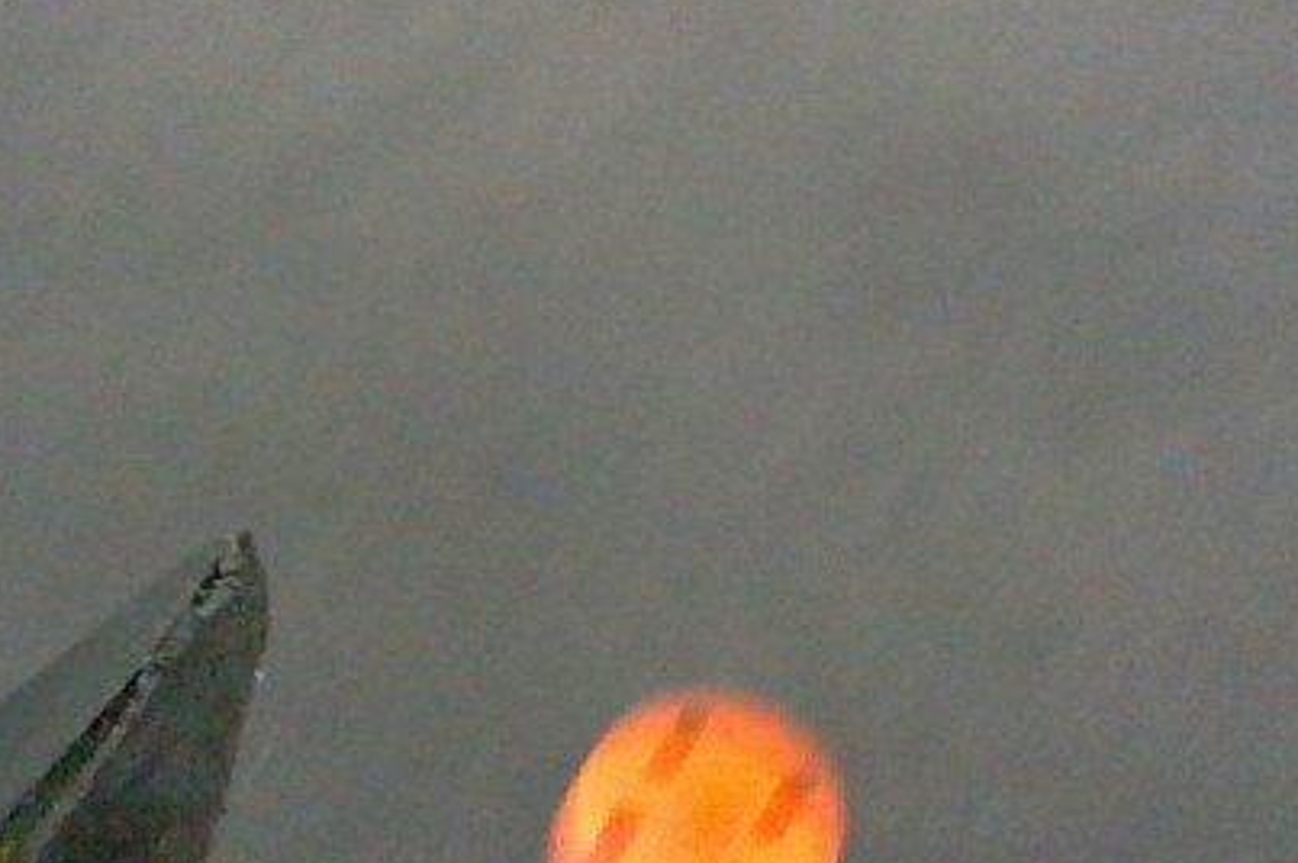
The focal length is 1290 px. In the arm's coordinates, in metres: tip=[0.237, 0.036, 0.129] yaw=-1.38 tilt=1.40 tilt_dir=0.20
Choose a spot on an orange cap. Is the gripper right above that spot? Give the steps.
Orange cap: at (694, 851)
Going straight down, the gripper lands: below the image
Offset right in the image: about 0.003 m
Offset up in the image: about 0.036 m
Image right, in the arm's axes = (cos(yaw), sin(yaw)) = (cos(-1.38), sin(-1.38)) = (0.190, -0.982)
Image up, in the arm's axes = (-sin(yaw), cos(yaw)) = (0.982, 0.190)
Move = offset right * image right + offset up * image up = 0.003 * (0.190, -0.982) + 0.036 * (0.982, 0.190) = (0.036, 0.004) m
New position = tip + move = (0.237, 0.036) + (0.036, 0.004) = (0.273, 0.040) m
Distance to move = sqrt(0.036^2 + 0.004^2) = 0.036 m
Lined up (within 0.02 m)? 0.036 >= 0.02, so no
